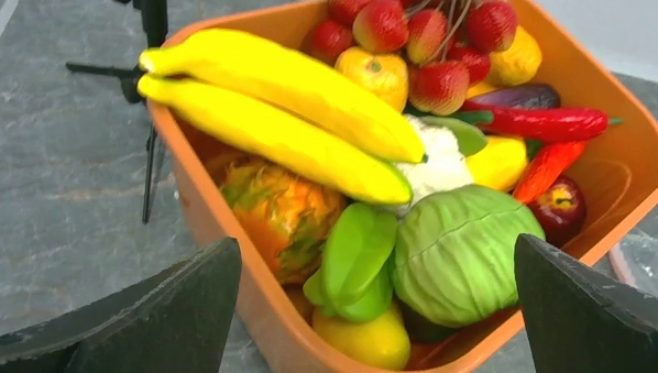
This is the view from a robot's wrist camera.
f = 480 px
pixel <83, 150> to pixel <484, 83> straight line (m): 0.38
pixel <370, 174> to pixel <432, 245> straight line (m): 0.06
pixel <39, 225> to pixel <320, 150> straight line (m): 0.25
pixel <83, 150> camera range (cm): 45
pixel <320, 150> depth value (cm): 30
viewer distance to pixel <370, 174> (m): 0.29
